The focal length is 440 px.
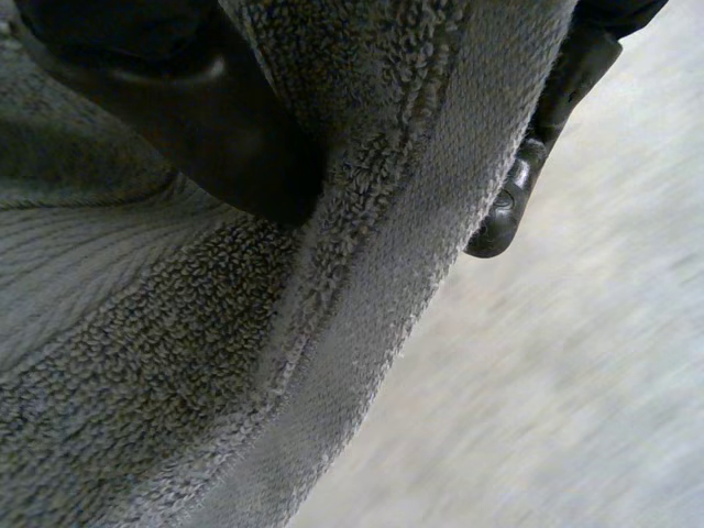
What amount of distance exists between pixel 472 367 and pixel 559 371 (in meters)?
0.115

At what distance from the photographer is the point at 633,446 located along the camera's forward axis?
1.778 ft

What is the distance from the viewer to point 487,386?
1.756ft

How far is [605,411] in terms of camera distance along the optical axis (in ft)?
1.790

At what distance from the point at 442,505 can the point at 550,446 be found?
155 mm

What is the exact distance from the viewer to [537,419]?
537 millimetres

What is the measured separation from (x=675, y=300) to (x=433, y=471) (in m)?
0.387

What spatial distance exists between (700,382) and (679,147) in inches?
12.25

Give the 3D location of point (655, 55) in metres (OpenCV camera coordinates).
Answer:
(0.424, -0.283, 0.593)

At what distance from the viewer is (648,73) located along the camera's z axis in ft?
1.946

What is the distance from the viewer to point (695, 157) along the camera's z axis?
0.582 meters

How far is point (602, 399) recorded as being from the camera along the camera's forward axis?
1.795 feet

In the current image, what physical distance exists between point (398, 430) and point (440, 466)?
67 mm

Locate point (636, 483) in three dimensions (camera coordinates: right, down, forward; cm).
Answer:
(36.0, 27.9, 53.7)

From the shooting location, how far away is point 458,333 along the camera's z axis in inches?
21.28

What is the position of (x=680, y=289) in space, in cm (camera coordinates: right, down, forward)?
(43.7, 3.9, 56.5)

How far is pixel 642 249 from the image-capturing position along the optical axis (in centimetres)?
57.0

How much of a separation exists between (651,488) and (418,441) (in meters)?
0.305
